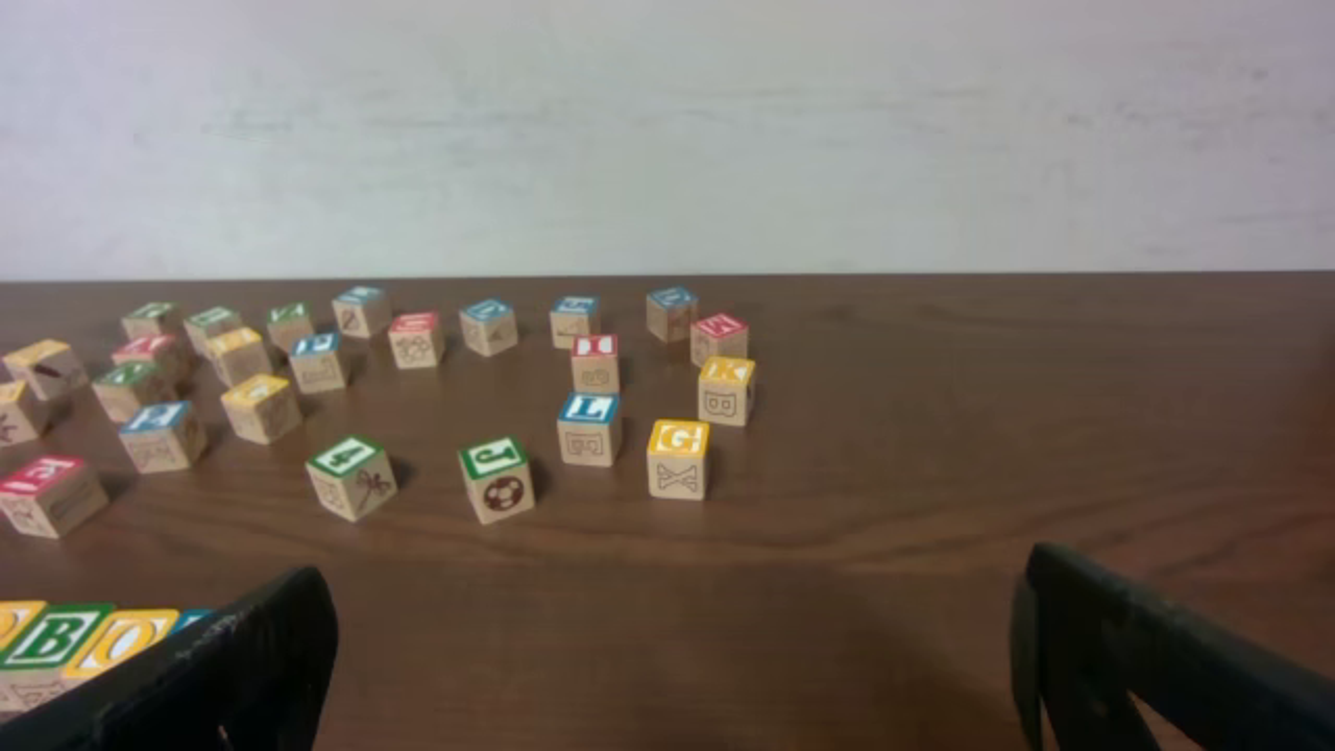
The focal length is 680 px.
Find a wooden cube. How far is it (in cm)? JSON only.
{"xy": [349, 470], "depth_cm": 34.5}
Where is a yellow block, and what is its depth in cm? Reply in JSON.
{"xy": [678, 439], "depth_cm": 35.6}
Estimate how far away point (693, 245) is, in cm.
60.8
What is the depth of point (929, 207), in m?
0.575
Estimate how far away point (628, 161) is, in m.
0.575
